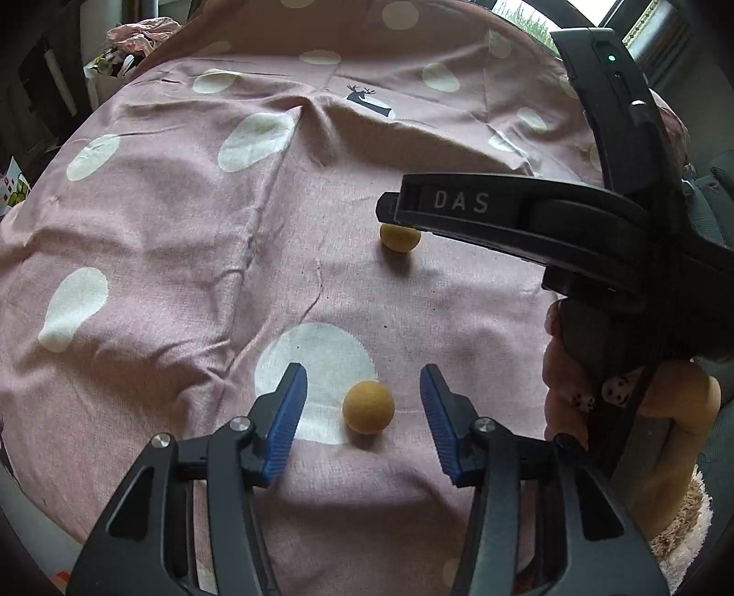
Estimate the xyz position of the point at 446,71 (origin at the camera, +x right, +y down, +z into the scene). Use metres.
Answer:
(0.131, -0.382, 0.341)

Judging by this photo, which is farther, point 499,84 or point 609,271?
point 499,84

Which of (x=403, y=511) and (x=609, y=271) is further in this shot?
(x=403, y=511)

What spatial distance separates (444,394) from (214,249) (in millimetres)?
129

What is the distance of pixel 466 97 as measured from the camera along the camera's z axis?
34.5cm

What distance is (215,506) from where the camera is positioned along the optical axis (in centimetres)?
4.5

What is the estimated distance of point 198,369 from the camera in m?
0.10

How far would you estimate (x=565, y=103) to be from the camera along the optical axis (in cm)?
37.3

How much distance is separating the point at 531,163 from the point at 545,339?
271 millimetres

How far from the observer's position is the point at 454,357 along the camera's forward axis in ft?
0.56

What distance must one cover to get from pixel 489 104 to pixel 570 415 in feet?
1.57

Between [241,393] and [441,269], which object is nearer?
[241,393]

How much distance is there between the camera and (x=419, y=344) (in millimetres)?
168

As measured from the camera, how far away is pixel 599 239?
0.143 ft

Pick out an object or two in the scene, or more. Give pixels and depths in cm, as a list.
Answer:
- pink cloth (161,229): 14.6 cm

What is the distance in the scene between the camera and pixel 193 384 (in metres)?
0.10

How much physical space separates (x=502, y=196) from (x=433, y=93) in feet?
1.30

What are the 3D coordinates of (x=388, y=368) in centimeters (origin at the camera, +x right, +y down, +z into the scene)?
(1.2, 3.9, 15.7)
